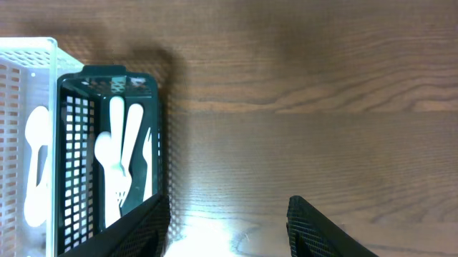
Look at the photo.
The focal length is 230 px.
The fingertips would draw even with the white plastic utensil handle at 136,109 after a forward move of 10.5 in.
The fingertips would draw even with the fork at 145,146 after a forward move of 9.6 in.
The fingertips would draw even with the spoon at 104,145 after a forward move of 9.2 in.
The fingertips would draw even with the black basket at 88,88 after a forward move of 9.5 in.
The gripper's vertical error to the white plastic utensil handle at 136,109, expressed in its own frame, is 2.1 in down.
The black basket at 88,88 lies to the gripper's left.
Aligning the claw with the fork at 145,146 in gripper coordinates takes 5.0 in left and 4.2 in down.
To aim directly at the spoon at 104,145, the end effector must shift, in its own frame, down.
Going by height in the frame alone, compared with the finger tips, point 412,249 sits lower.
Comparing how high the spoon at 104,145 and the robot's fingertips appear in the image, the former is higher.
